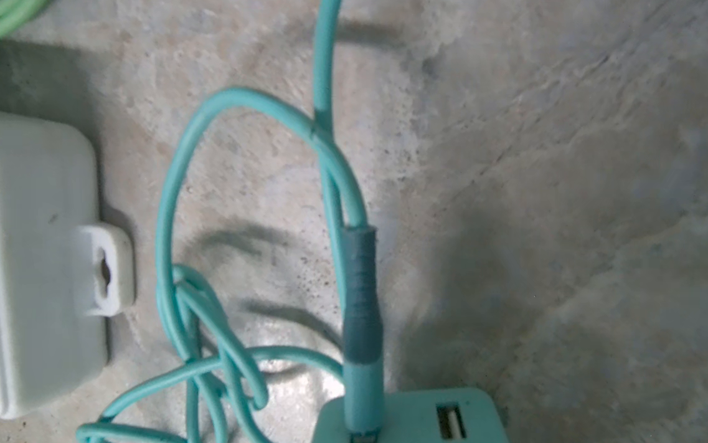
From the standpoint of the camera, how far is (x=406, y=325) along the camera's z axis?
10.4 centimetres

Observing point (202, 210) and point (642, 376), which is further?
point (202, 210)

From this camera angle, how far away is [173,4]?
123mm

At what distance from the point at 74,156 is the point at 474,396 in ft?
0.41

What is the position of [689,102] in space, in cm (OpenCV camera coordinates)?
(6.3, -2.1, 7.2)

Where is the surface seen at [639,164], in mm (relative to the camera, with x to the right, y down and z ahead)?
(57, -11, 77)

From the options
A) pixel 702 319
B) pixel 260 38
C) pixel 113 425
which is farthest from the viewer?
pixel 113 425

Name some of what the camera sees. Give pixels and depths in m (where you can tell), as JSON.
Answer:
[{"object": "white power strip", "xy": [17, 252], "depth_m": 0.125}, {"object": "teal cable", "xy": [359, 304]}]

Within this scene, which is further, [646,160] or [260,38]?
[260,38]

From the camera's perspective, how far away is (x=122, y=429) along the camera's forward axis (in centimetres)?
13.6

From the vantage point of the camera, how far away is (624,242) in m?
0.08

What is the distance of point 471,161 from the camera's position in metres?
0.09

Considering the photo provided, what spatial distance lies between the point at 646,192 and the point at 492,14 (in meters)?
0.05

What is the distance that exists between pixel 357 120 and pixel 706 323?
0.281 feet

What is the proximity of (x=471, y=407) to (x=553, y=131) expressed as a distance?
57mm

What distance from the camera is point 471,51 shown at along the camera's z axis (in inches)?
3.51

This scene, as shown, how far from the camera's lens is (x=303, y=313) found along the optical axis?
0.385ft

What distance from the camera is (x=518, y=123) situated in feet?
0.28
